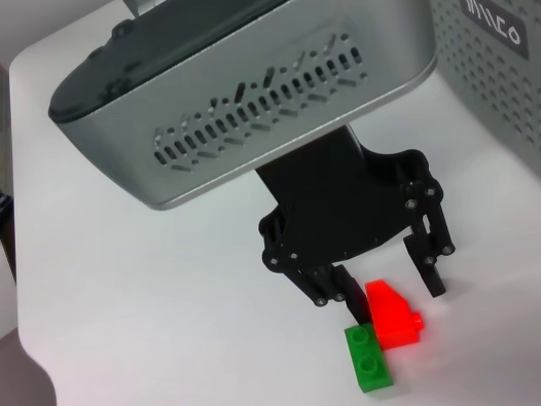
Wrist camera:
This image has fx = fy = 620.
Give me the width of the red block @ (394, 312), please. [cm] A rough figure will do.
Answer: 2
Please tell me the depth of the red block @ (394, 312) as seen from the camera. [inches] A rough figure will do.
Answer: 12
